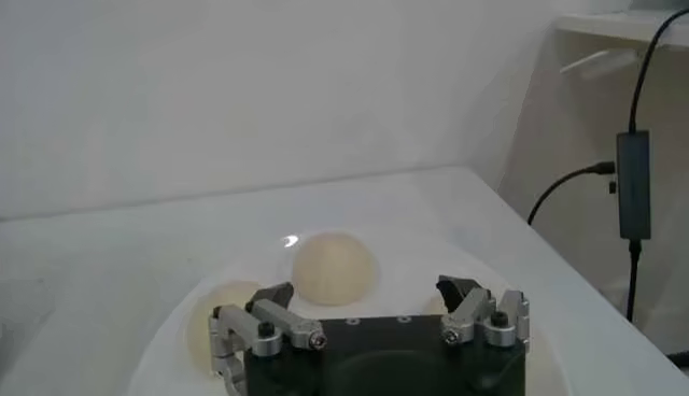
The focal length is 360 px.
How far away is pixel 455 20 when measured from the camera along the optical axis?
497 mm

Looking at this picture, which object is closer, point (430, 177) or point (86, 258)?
point (86, 258)

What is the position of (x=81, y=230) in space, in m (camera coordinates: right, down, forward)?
(-0.374, 0.037, 0.493)

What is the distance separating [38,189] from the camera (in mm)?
525

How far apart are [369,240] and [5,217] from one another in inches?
22.05

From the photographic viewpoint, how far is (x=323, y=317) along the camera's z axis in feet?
1.095

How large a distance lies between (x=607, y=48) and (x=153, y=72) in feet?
2.073

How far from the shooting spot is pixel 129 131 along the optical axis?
50.2cm

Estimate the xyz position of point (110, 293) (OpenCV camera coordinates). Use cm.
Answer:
(-25.8, 9.7, 38.2)

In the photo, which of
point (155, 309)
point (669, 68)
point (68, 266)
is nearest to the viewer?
point (155, 309)

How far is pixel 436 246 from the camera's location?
38.9cm

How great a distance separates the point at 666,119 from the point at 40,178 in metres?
0.938

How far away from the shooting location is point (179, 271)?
40.6 centimetres

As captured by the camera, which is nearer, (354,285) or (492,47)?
(354,285)

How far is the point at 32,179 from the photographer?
0.515 m

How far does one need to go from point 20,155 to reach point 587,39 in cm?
83.4

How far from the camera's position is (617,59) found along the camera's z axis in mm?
484

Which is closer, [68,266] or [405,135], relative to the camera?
[68,266]

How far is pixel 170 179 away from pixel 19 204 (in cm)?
22.6

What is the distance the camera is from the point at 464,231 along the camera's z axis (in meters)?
0.449

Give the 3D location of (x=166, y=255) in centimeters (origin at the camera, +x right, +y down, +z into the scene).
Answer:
(-22.3, 6.3, 43.4)

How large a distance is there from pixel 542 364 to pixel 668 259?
16.77 inches

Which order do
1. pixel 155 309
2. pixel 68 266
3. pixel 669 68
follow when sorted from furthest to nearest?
pixel 669 68
pixel 68 266
pixel 155 309
